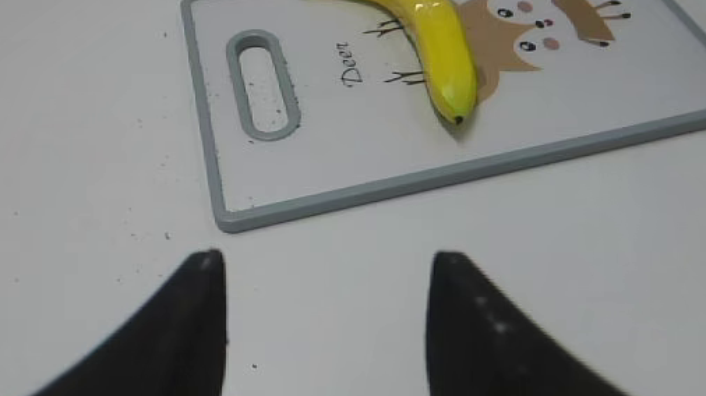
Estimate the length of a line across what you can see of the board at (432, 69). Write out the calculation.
Actual size ≈ 35.8 cm
Edge pixels: (198, 117), (692, 18)
Apparent size = √((692 − 198)² + (117 − 18)²) = 504 px
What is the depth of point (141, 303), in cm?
37.5
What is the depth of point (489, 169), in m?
0.419
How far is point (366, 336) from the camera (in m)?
0.356
